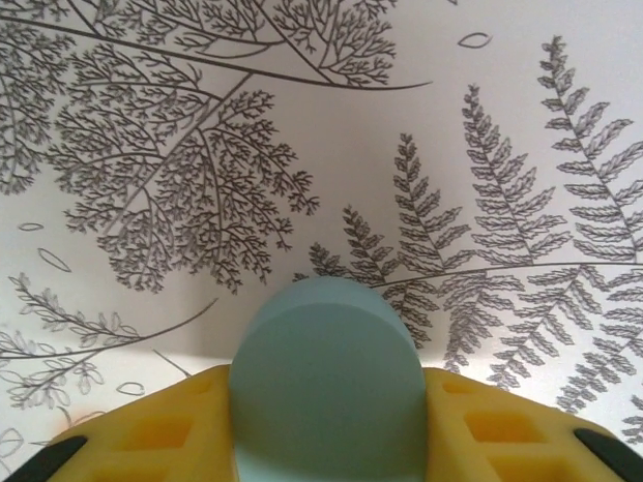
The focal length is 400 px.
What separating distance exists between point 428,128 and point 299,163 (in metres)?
0.031

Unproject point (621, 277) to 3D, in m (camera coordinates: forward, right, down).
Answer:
(0.098, 0.074, 0.009)

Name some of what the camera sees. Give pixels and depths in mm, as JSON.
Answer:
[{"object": "cyan case", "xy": [323, 333], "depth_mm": 75}]

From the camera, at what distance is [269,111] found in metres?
0.092

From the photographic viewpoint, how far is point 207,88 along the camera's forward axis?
0.300 ft

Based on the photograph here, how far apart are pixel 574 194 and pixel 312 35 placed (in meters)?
0.071

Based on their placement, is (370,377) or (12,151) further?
(12,151)

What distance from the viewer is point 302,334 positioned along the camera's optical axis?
2.95 inches

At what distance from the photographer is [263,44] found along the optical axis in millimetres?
89

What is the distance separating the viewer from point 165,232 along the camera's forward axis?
3.88 inches

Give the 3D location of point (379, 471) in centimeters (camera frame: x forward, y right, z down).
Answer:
(7.7, 1.1, 4.4)

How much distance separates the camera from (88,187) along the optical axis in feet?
0.317

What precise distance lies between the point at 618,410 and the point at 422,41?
10.6 centimetres

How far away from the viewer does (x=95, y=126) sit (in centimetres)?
9.4

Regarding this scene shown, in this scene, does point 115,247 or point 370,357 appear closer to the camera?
point 370,357

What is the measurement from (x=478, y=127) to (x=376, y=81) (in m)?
0.026

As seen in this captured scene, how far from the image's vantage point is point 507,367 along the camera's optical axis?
0.341 ft
